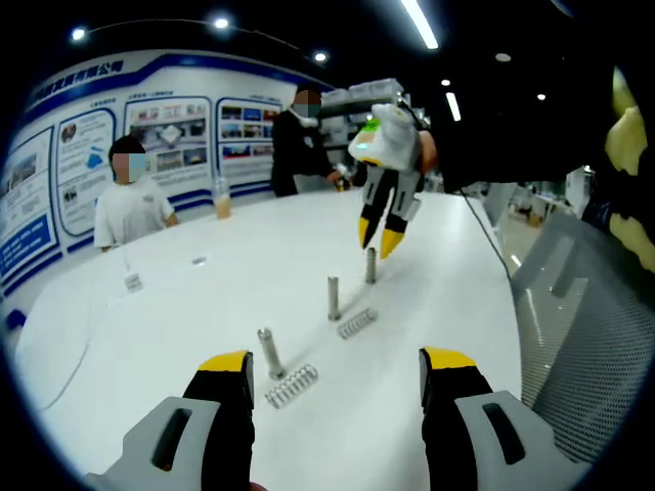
The z-distance from the camera to point <346, 359> is 0.200 m.
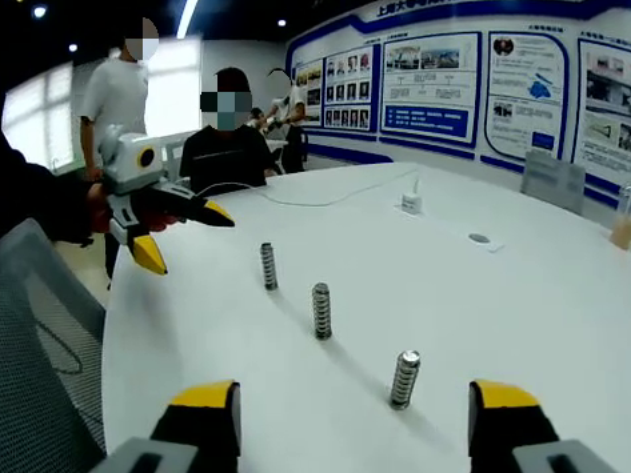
The z-distance from the camera to point <203, 408> is 0.080 m.
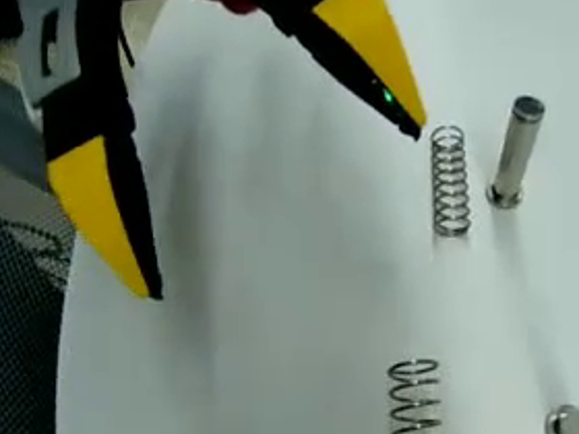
The z-distance from the camera to point <340, 230> is 0.192 m.
